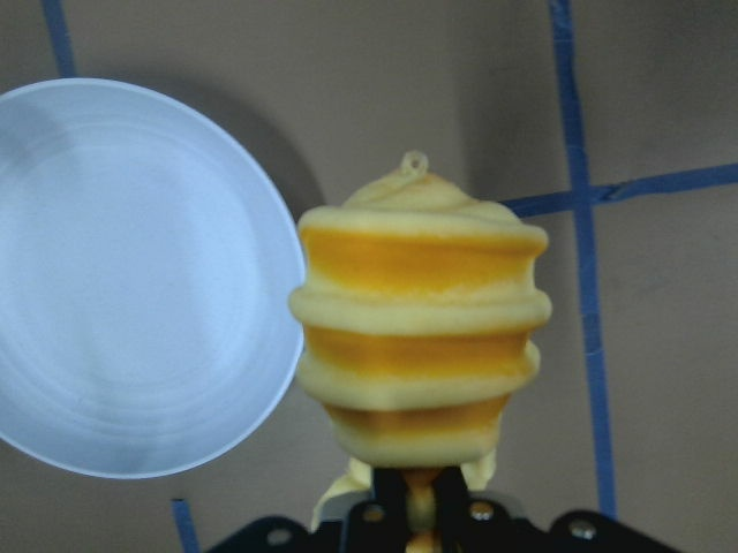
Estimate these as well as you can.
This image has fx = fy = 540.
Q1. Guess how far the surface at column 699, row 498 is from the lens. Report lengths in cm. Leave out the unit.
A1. 31.0

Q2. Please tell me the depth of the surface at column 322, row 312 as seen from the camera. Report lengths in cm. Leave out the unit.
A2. 12.2

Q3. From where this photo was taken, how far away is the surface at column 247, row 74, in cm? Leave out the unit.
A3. 26.5

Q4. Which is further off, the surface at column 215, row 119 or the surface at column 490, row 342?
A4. surface at column 215, row 119

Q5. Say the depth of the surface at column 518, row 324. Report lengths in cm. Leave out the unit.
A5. 12.3

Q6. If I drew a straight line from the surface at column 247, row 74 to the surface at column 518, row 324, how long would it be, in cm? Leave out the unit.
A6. 20.4

